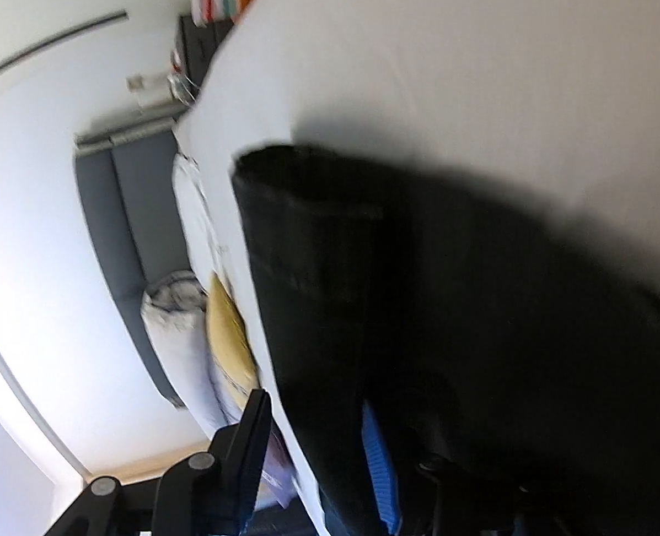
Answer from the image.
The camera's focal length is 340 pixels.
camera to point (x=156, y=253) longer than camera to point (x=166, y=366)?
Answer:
yes
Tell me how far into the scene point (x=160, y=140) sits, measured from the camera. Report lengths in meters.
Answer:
around 1.79 m
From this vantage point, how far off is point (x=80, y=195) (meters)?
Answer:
around 1.72 m
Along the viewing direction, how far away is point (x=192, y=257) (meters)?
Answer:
around 1.86 m
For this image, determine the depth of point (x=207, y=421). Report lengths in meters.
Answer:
around 1.78 m
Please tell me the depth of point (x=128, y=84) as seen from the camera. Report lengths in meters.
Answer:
around 1.75 m
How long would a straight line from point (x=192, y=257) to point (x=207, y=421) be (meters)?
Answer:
around 0.99 m
